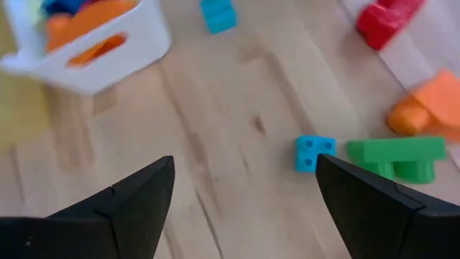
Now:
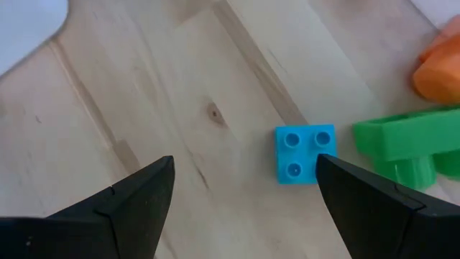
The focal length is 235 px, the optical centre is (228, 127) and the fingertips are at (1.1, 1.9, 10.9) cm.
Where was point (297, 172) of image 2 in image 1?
[310, 163]
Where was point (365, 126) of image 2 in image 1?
[354, 141]
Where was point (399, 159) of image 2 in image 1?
[371, 162]
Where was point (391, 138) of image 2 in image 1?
[368, 148]
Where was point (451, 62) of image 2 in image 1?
[412, 112]
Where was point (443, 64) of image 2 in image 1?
[407, 112]
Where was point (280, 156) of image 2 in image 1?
[300, 153]
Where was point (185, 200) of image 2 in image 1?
[232, 179]
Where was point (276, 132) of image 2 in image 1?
[298, 140]
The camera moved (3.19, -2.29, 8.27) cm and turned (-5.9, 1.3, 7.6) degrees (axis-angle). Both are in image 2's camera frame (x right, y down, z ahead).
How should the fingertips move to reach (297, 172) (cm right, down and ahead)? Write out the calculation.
Same point in image 1: (310, 163)
Lens distortion: small
Corrected for the turn = (310, 163) rotated by (5.9, -1.3, -7.6) degrees = (306, 128)
Shift in y = 128 − 172 = -44 px
Pixels from centre = 128 − 127 = 1 px
Depth = (focal length × move down − pixels from centre × move ahead) ÷ shift = (235 × (-2.29) − 1 × 8.27) ÷ (-44) = (-538.15 − 8.27) ÷ (-44) = -546.42 ÷ (-44) = 12.4 cm
Right of the camera = (x − centre x) × depth ÷ focal length = (297 − 228) × 12.4 ÷ 235 = 3.6 cm
Down from the camera = (y − centre y) × depth ÷ focal length = (172 − 127) × 12.4 ÷ 235 = 2.4 cm
Offset = (right, down, depth) − fingertips = (3.6, 2.4, 12.4) − (1.1, 1.9, 10.9) = (2.5, 0.5, 1.5) cm
Between the fingers? maybe
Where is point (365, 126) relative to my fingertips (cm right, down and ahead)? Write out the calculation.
Same point in image 1: (354, 141)
Lens distortion: small
Corrected for the turn = (354, 141) rotated by (5.9, -1.3, -7.6) degrees = (347, 101)
Shift in y = 101 − 126 = -25 px
Pixels from centre = 101 − 127 = -26 px
Depth = (focal length × move down − pixels from centre × move ahead) ÷ shift = (235 × (-2.29) − (-26) × 8.27) ÷ (-25) = (-538.15 − (-215.02)) ÷ (-25) = -323.13 ÷ (-25) = 12.9 cm
Right of the camera = (x − centre x) × depth ÷ focal length = (365 − 228) × 12.9 ÷ 235 = 7.5 cm
Down from the camera = (y − centre y) × depth ÷ focal length = (126 − 127) × 12.9 ÷ 235 = -0.1 cm
Offset = (right, down, depth) − fingertips = (7.5, -0.1, 12.9) − (1.1, 1.9, 10.9) = (6.4, -2.0, 2.0) cm
Between the fingers? no
